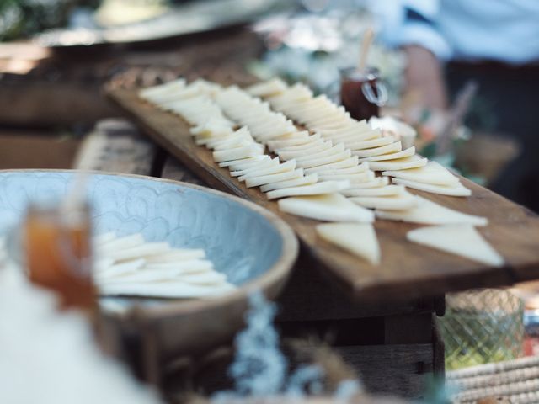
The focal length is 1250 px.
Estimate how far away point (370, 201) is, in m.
1.299
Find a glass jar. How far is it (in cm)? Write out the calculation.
Location: (61, 253)
Endpoints: (45, 206), (80, 309)
Size in pixels = sqrt((80 - 45)^2 + (309 - 206)^2) = 109 px
Actual size ≈ 8.5 cm
Depth = focal length * actual size / size in pixels = 1250 * 8.5 / 109 = 97.5 cm
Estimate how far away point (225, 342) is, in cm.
106.6
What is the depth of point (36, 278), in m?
0.984
